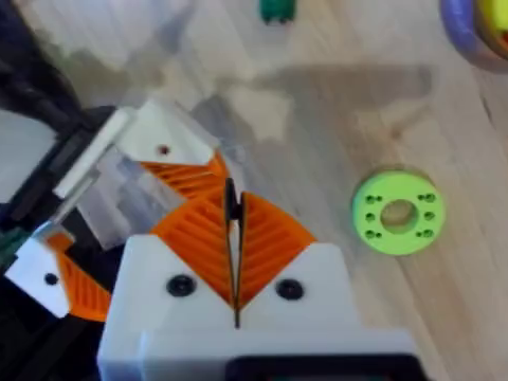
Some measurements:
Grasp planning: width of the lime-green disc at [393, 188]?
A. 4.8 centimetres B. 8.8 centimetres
B
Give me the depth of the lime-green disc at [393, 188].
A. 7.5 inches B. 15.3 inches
B
